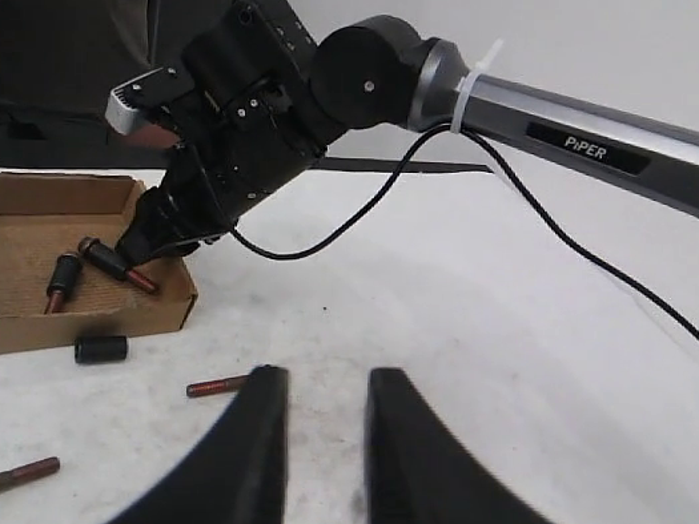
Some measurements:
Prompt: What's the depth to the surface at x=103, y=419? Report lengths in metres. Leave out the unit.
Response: 0.439

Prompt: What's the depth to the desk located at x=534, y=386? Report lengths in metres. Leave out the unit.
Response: 0.656

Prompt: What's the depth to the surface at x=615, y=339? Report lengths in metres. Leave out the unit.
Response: 0.786

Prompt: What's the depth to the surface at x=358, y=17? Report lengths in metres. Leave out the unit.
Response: 1.175

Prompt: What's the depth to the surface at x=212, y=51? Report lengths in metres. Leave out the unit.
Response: 0.403

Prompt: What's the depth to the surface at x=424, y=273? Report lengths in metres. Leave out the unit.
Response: 0.735

